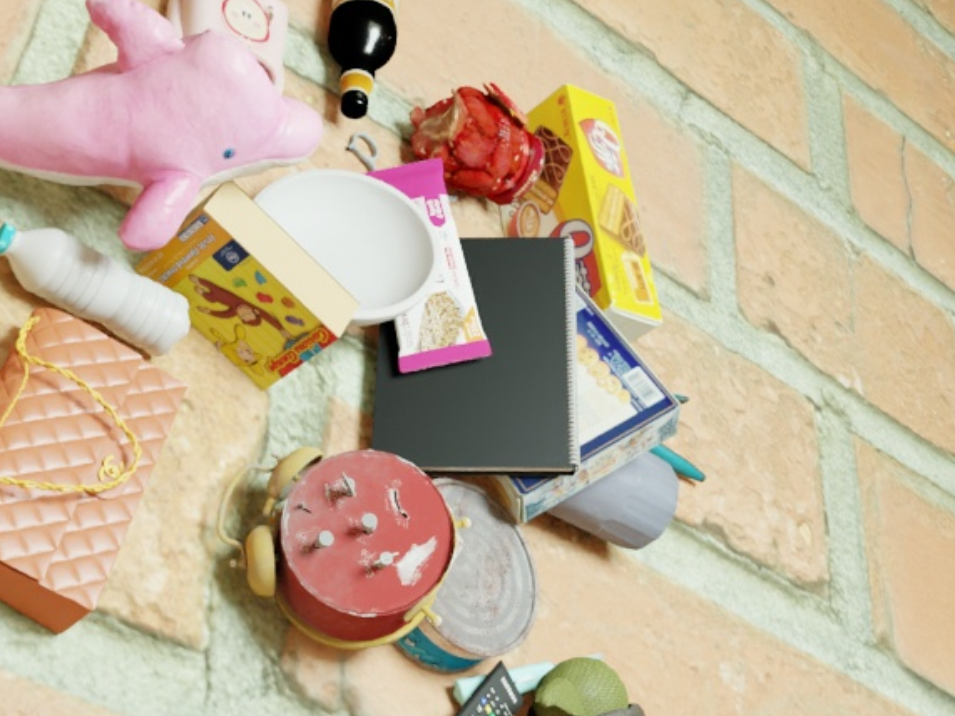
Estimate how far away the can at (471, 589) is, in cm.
109.0
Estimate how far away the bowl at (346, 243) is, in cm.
114.9
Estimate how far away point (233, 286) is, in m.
1.039
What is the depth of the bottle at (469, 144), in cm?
131.6
